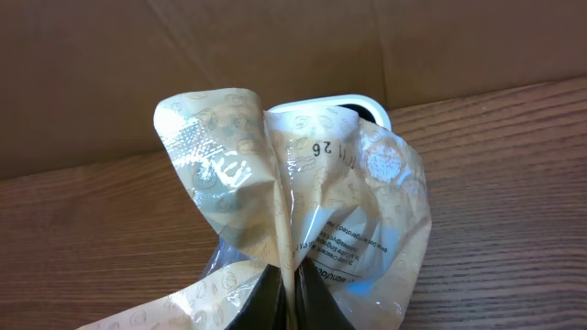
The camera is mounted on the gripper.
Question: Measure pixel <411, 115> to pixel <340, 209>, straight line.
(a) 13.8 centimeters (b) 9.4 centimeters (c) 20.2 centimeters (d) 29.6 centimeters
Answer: c

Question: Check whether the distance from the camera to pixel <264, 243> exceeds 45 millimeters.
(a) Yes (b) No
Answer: a

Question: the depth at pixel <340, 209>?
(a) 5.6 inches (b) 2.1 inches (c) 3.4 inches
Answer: c

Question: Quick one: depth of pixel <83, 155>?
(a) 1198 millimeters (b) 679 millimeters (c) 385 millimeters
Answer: c

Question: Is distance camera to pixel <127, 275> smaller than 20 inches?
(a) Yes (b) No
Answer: a

